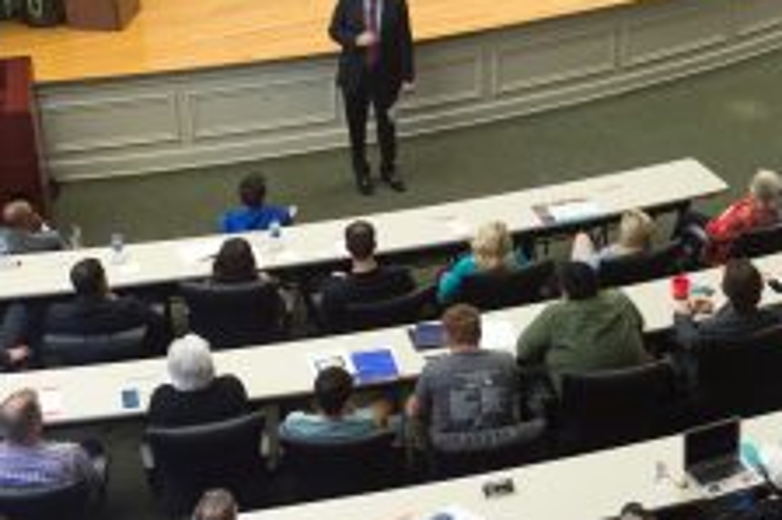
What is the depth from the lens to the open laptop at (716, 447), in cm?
660.5
